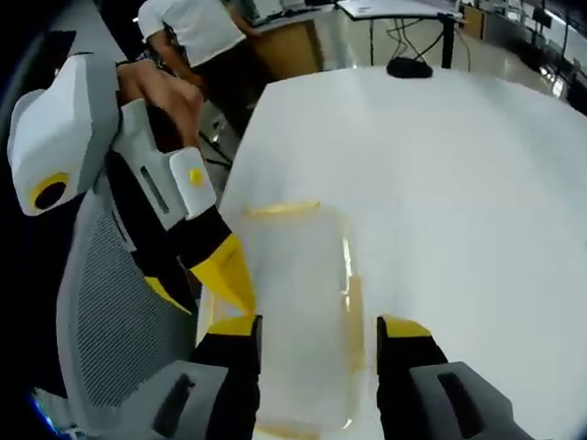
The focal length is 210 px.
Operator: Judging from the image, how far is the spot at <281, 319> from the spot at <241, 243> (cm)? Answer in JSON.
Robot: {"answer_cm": 10.4}
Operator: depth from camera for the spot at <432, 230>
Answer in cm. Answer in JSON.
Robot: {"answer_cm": 18.8}
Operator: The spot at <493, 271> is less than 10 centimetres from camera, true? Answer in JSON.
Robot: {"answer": false}
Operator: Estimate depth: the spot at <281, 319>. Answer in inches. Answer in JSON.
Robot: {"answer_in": 7.9}
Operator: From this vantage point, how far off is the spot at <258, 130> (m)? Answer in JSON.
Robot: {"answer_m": 0.358}
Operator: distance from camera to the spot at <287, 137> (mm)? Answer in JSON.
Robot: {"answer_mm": 322}
